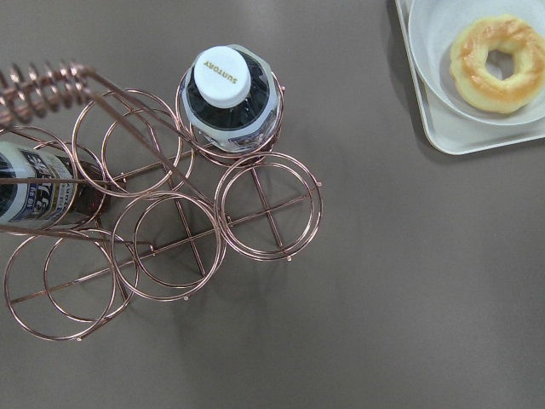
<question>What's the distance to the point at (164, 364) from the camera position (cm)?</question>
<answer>41.9</answer>
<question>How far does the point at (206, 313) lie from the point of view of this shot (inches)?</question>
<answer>16.6</answer>
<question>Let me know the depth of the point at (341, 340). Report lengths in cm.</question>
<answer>42.6</answer>
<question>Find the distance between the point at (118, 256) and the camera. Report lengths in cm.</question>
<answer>42.3</answer>
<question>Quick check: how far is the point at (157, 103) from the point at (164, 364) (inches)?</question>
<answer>11.0</answer>
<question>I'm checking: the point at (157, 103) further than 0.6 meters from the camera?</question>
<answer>no</answer>
